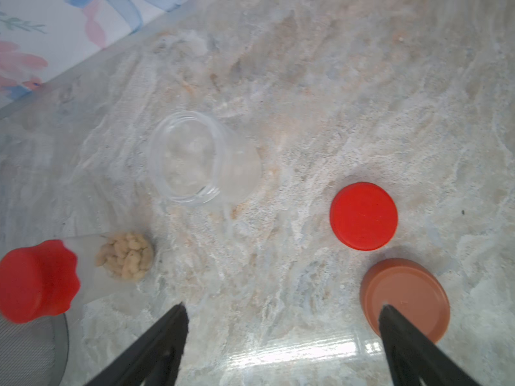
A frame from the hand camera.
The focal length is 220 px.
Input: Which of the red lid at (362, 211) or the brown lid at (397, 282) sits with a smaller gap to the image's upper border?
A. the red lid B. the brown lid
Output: A.
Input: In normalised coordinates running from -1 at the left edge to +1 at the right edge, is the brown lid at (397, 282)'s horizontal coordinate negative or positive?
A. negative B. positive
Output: B.
